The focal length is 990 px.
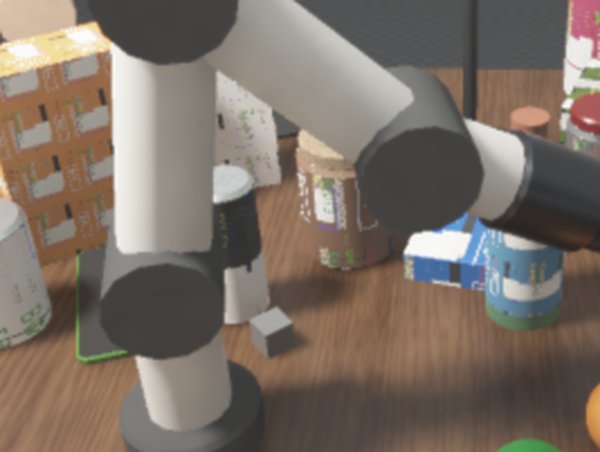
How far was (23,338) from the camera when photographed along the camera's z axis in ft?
2.911

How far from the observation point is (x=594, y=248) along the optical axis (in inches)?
26.55

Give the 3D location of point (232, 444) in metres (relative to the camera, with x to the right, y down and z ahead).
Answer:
(-0.046, 0.155, 0.734)

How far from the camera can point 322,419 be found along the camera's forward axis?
78.1cm

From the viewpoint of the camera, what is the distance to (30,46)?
0.920 metres

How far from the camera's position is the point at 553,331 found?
83.3 cm

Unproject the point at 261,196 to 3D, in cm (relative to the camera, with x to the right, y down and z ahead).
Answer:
(-3.8, -3.1, 104.9)

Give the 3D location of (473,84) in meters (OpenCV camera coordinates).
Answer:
(0.173, -0.142, 0.980)

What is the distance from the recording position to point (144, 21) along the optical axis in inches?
21.64

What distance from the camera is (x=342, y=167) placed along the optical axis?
2.842ft

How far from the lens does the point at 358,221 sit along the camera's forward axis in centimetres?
89.5

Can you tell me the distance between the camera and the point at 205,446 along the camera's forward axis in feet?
2.382
